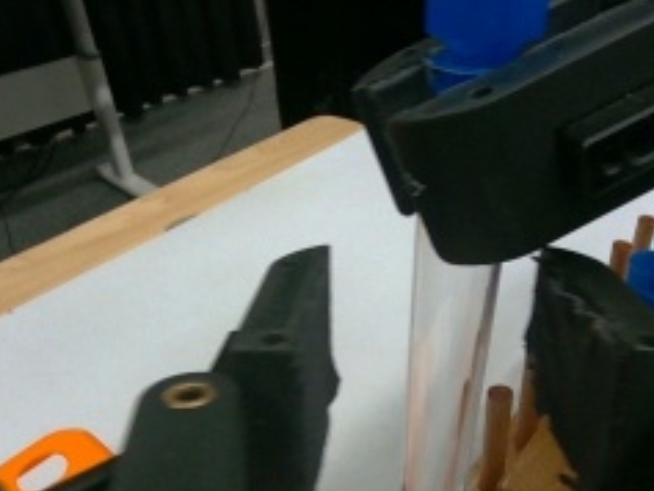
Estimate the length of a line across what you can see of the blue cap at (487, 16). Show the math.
Actual size ≈ 1.6 cm
Edges: (426, 16), (545, 16)
Size in the image = 545 - 426 = 119 px
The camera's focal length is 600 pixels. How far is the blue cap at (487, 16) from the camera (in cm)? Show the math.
Distance = focal length × actual size / size in the image = 600 × 1.6 / 119 = 8.1 cm
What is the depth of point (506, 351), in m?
0.34
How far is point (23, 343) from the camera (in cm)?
35.5
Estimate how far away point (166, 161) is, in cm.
197.3
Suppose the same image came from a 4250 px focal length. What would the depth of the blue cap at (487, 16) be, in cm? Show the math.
Distance = focal length × actual size / size in the image = 4250 × 1.6 / 119 = 57.1 cm
